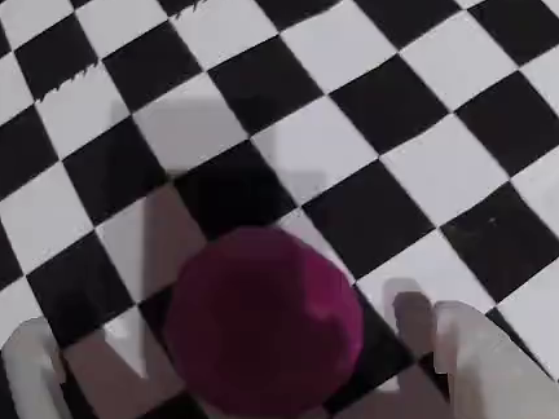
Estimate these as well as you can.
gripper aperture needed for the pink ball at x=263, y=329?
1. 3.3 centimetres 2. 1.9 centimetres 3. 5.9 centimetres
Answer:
1.
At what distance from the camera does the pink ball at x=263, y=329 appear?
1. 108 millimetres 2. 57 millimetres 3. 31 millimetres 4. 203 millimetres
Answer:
1.
